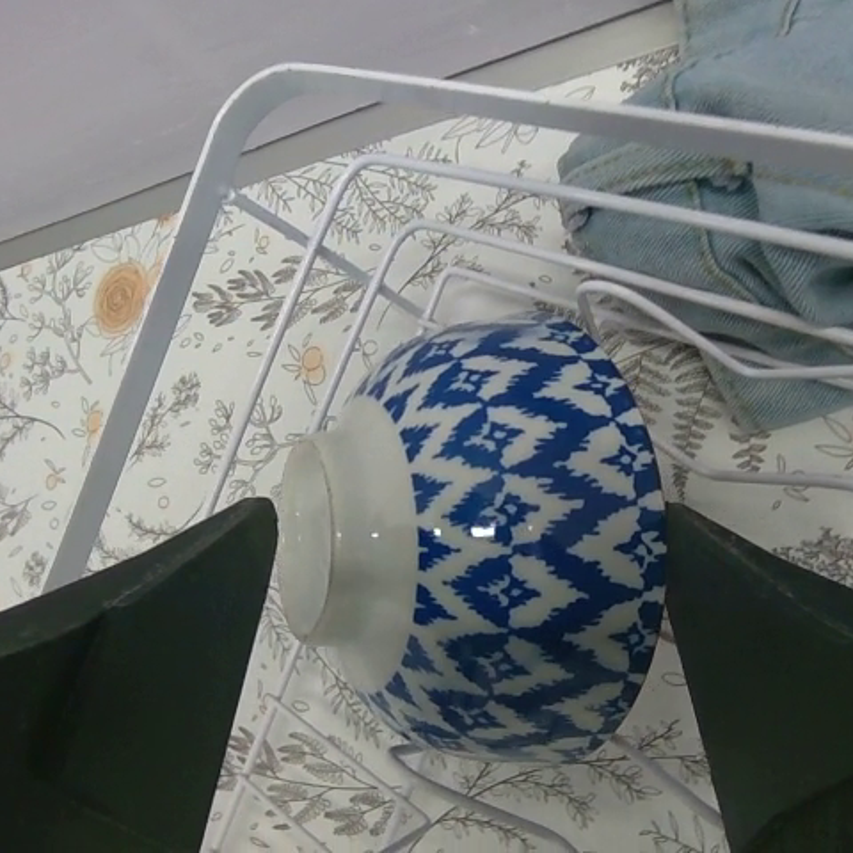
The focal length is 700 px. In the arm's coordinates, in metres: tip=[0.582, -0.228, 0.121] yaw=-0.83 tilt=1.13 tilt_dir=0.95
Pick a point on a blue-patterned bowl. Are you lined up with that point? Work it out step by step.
Blue-patterned bowl: at (473, 525)
Where the gripper would land if it went straight down: (463, 517)
Offset right in the image ≈ 0.013 m
Offset up in the image ≈ -0.004 m
Image right, in the arm's axes = (cos(yaw), sin(yaw)) = (cos(-0.83), sin(-0.83)) = (0.675, -0.738)
Image up, in the arm's axes = (-sin(yaw), cos(yaw)) = (0.738, 0.675)
Move = offset right · image right + offset up · image up = 0.013 · (0.675, -0.738) + (-0.004) · (0.738, 0.675) = (0.006, -0.012) m
Goal = tip + move = (0.582, -0.228) + (0.006, -0.012) = (0.588, -0.240) m
Distance to move = √(0.006² + (-0.012)²) = 0.013 m
Lined up (within 0.02 m)? 0.013 < 0.02, so yes
